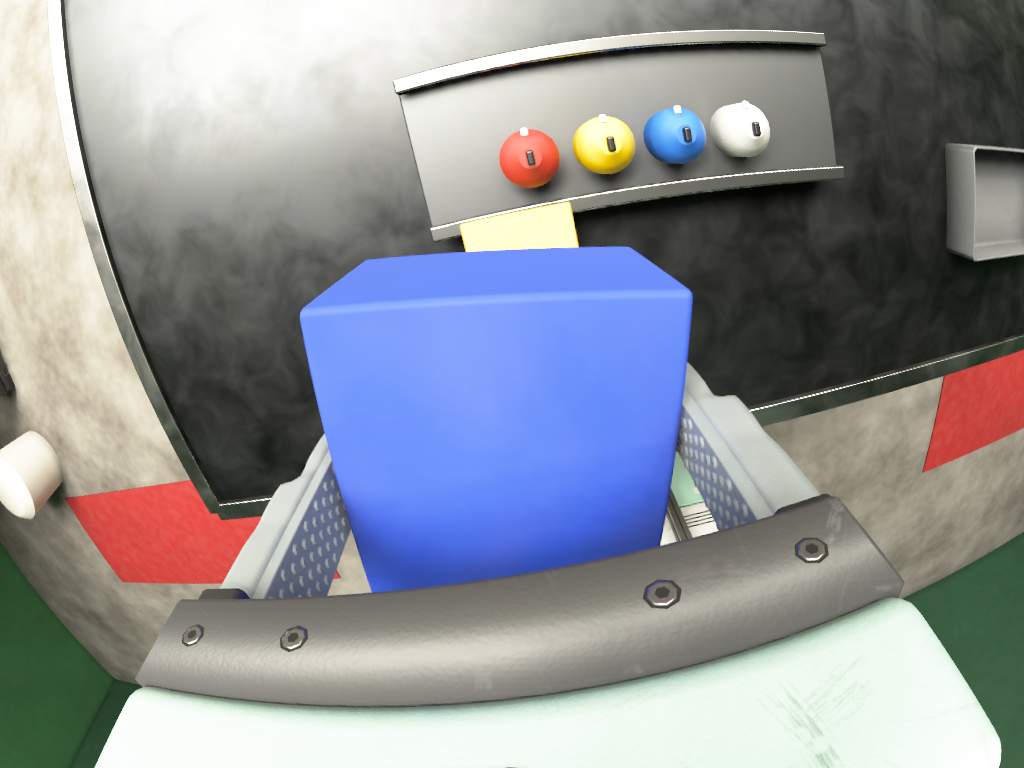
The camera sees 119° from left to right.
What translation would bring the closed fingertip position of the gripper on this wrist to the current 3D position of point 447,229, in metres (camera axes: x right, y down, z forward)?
(-0.049, -0.136, 0.230)

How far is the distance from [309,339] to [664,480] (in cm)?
9.6

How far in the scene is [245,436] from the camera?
50.7cm

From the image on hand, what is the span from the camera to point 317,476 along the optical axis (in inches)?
4.97

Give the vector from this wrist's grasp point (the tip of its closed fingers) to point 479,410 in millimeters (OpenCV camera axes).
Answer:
(-5, -6, -37)

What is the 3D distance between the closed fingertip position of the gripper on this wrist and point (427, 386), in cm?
4.5

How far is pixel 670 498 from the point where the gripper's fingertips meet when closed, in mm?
929

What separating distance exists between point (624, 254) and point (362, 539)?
114 millimetres

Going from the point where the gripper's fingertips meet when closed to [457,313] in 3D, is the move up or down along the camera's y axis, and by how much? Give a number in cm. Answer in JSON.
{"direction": "up", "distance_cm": 2.7}

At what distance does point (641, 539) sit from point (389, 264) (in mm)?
111

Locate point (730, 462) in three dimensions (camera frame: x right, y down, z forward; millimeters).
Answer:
(45, 16, 94)

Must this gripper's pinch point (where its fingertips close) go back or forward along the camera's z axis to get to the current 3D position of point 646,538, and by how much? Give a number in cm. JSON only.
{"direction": "back", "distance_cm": 1.8}

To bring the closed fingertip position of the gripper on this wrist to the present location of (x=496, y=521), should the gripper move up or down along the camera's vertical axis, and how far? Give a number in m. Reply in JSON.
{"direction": "down", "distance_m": 0.025}

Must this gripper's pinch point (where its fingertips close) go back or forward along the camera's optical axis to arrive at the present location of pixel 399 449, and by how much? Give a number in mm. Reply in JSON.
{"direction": "back", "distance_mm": 33}

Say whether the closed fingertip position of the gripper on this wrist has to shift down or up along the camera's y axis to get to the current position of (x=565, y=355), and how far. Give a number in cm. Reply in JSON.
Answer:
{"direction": "up", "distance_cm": 1.8}

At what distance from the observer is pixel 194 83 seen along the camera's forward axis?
0.343 m

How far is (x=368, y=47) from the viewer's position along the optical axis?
34.5 centimetres

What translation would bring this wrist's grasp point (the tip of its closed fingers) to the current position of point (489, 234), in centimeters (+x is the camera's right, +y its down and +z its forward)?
(-1.6, -13.1, 22.9)

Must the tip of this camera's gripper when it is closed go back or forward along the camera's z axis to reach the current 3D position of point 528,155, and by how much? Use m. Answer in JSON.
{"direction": "forward", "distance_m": 0.175}

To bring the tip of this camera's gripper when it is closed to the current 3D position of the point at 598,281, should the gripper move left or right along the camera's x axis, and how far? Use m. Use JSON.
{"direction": "right", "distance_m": 0.022}
